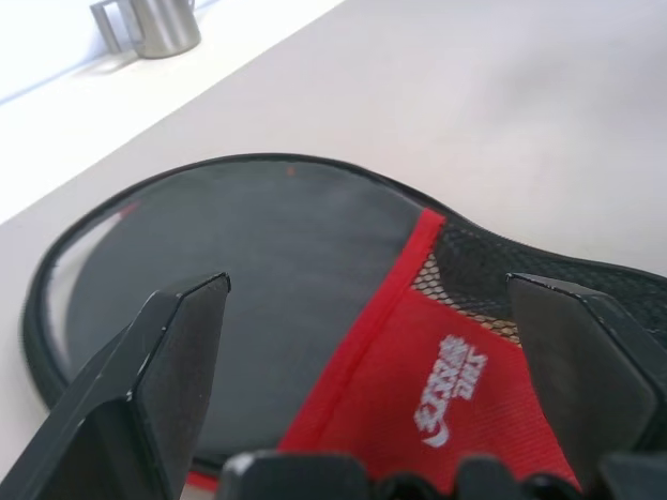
In this image, the depth of the point at 114,225 is roughly 9.0 inches.
Measured from the camera, the point at 621,318 is 2.8 inches away.
By my estimate, the point at 561,440 is 3.2 inches from the camera.
